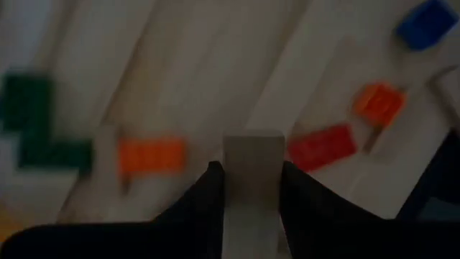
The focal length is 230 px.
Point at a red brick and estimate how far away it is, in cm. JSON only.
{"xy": [321, 147], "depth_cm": 22.8}
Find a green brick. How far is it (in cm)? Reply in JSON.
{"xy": [36, 129], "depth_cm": 23.0}
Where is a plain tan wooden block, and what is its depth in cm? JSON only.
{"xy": [252, 165], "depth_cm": 9.2}
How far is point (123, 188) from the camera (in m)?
0.247
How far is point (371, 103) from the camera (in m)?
0.222
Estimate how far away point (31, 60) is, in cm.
24.0
